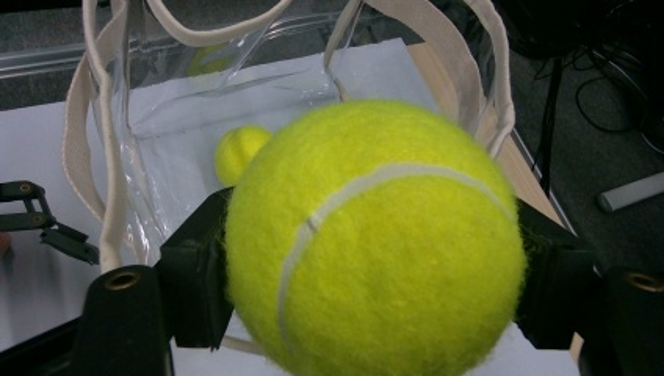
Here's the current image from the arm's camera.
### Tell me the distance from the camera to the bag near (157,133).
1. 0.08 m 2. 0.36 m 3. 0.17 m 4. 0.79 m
2

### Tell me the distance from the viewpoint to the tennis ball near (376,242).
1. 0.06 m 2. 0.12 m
1

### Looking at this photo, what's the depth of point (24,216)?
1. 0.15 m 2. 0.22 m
2

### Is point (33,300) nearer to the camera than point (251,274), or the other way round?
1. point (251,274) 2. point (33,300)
1

